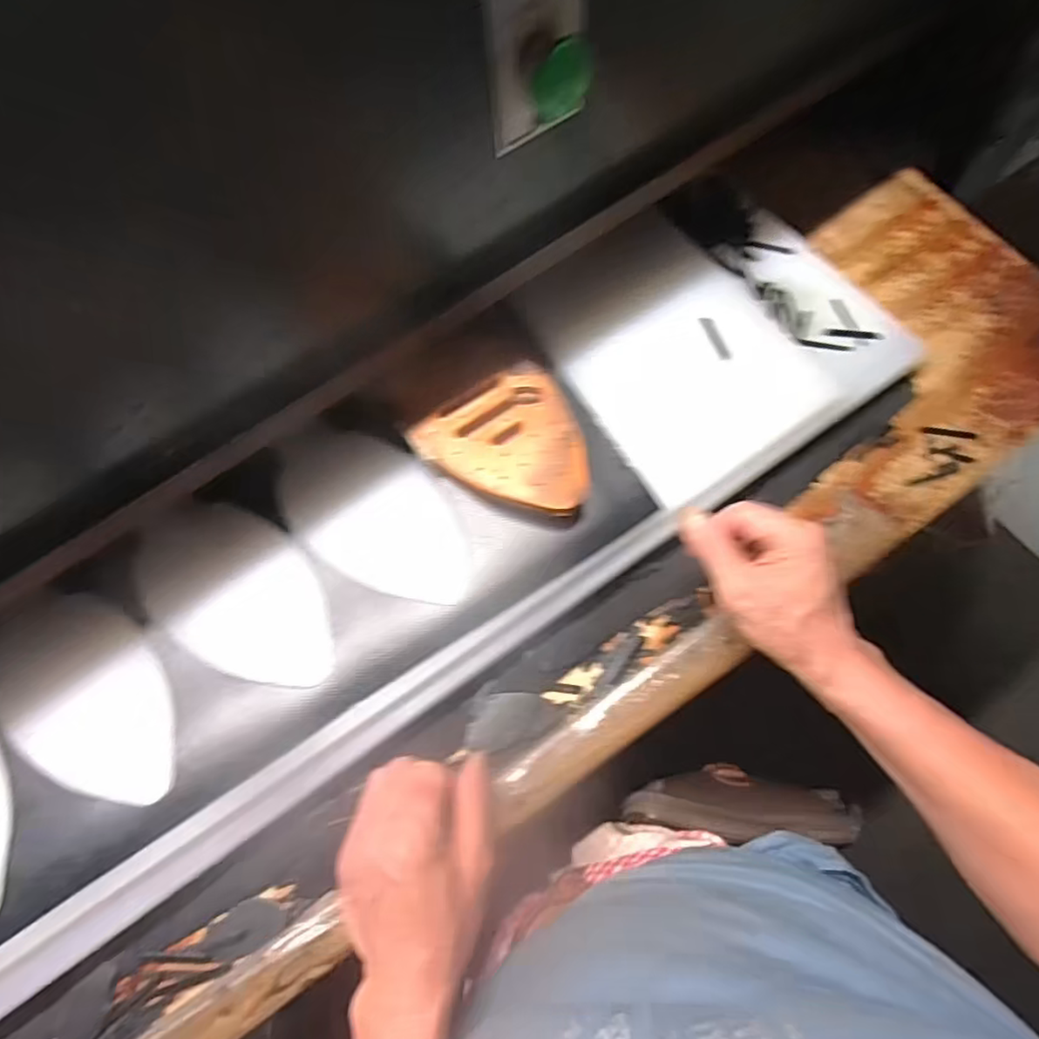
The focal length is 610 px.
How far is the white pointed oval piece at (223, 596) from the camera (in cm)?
41.8
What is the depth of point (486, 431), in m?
0.425
